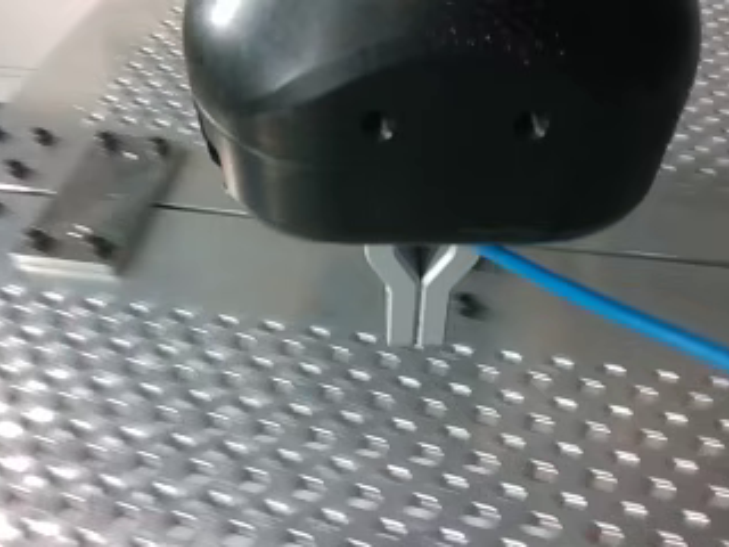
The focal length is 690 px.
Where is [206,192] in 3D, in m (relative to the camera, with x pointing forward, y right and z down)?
(0.358, -0.082, -0.042)

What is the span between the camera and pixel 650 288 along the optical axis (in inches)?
12.05

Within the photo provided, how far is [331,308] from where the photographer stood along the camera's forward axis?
0.987 ft

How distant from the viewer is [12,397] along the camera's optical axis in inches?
10.62

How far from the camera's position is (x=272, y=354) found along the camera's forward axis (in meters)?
0.283

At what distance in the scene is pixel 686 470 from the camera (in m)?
0.244

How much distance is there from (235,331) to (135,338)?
0.042m

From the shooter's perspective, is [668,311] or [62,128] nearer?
[668,311]

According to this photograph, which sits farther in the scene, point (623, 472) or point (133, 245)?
point (133, 245)

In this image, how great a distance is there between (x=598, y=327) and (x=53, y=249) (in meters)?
0.247

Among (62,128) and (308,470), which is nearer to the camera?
(308,470)

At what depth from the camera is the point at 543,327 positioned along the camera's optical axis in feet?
0.956

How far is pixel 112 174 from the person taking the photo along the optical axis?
0.364 meters

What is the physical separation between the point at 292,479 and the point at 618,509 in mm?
113

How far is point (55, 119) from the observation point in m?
0.409

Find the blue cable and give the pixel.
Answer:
[661, 336]

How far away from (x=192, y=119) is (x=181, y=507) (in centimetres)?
24.3

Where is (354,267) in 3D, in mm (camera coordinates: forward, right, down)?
(318, -5, -3)
